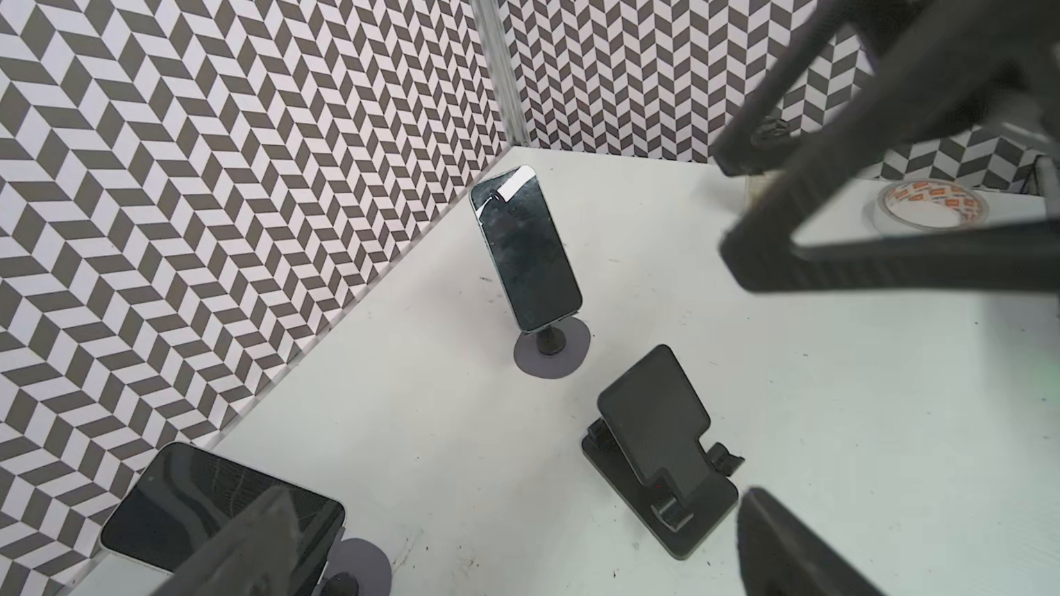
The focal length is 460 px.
Give me the width of the dark phone near (509, 203), please.

70 mm

Range to the dark phone near (509, 203)?

462 mm

